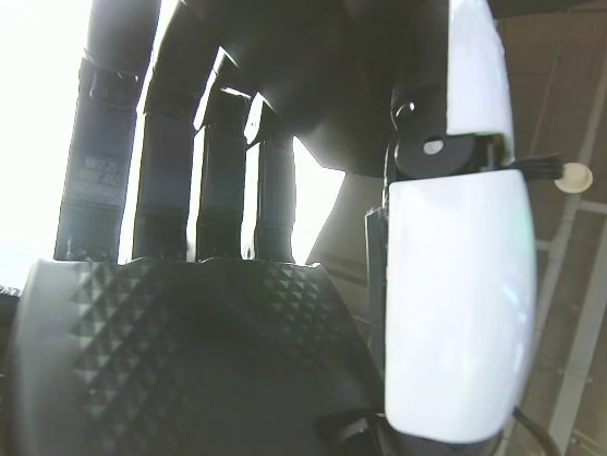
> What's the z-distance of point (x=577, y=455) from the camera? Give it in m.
Around 1.881 m.
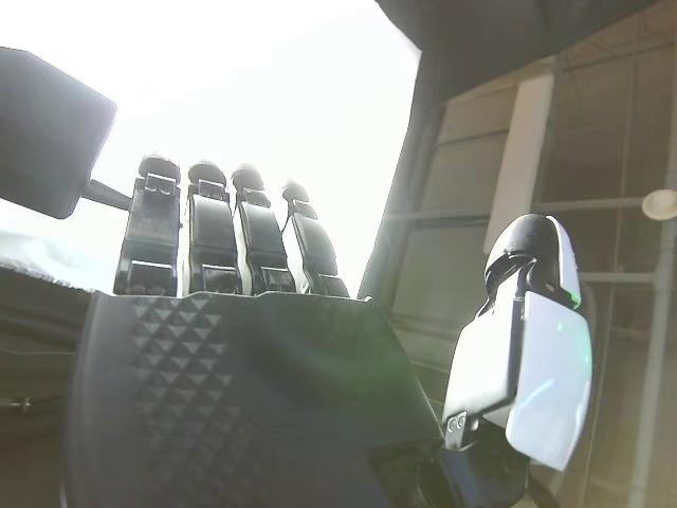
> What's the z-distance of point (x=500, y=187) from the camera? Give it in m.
Around 2.162 m.
